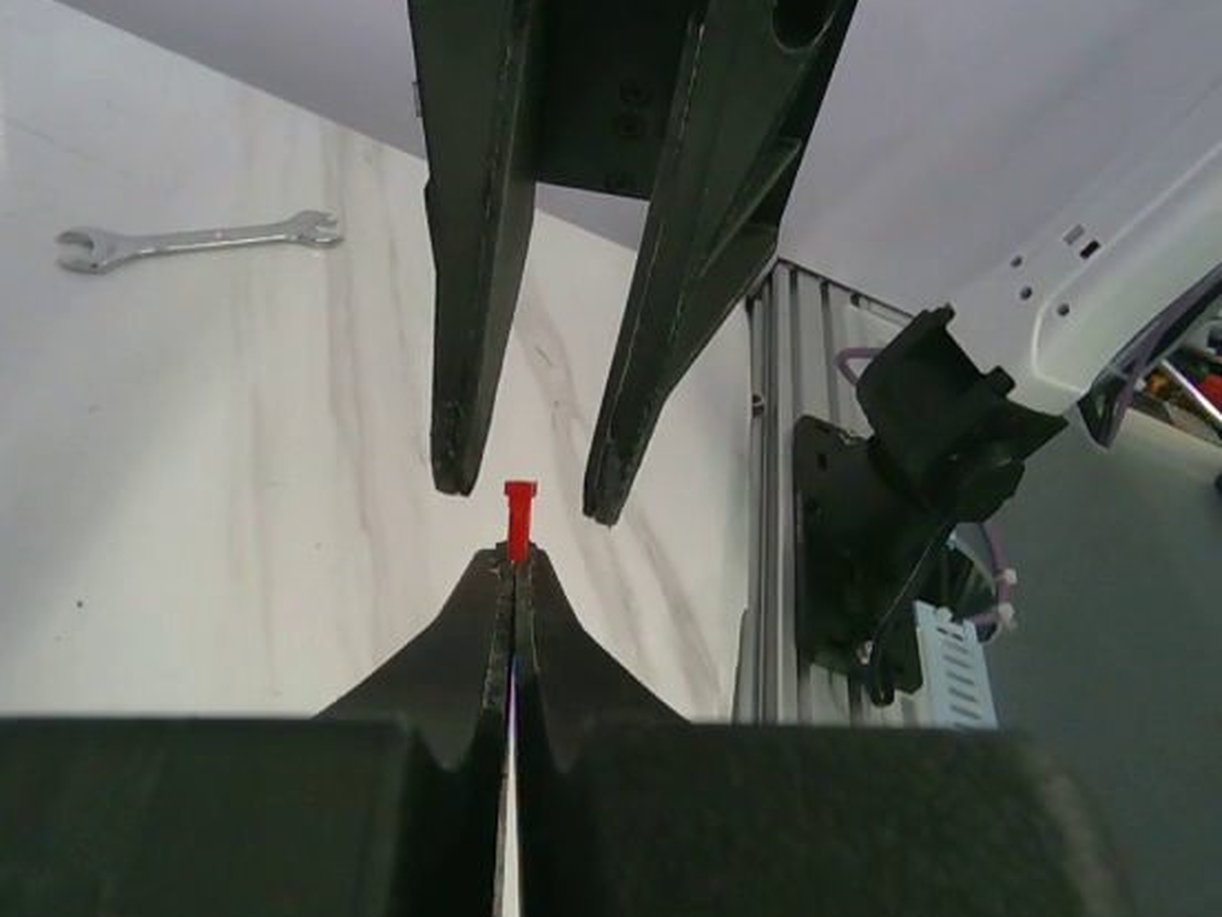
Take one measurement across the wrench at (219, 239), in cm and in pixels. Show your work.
Actual span ≈ 16.7 cm
Opposite edges: (62, 251), (342, 231)
Span in the image = sqrt((342 - 62)^2 + (251 - 231)^2) = 281 px
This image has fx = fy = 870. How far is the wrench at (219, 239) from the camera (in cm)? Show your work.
Distance from the camera = focal length * actual span / span in the image = 870 * 16.7 / 281 = 51.7 cm
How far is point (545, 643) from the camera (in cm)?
9.9
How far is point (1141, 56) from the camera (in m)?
0.595
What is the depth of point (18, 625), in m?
0.331
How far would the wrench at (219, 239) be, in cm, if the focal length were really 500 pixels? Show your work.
Distance from the camera = focal length * actual span / span in the image = 500 * 16.7 / 281 = 29.7 cm
